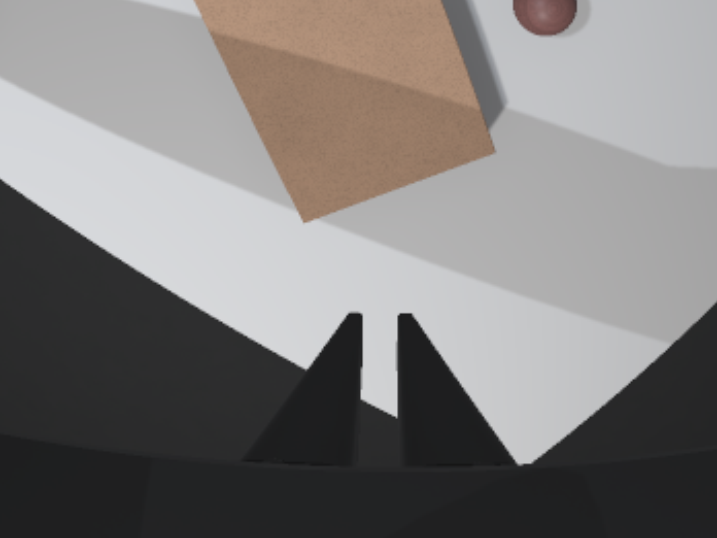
[request] How far away does the ball seen at 544,5 sit from the point where this was shot? Measure in centimeters.
[reply] around 33.0 cm
[request] Guess how far the box seen at 338,40 is from the lens. Measure in centimeters.
[reply] around 34.9 cm
[request] What is the depth value of the spot at 174,229? Measure in centimeters.
[reply] around 46.4 cm
[request] Which is the more faraway one, the spot at 305,31 or the spot at 536,355?
[reply] the spot at 536,355
[request] How far is the ball seen at 544,5 away from the box seen at 338,40? Measure in centimeters.
[reply] around 13.1 cm
[request] the spot at 186,337 vs the spot at 124,252, which is further away
[reply] the spot at 186,337
[request] I want to know how far the spot at 124,252 is from the spot at 380,159. Measure in centimeters.
[reply] around 23.5 cm
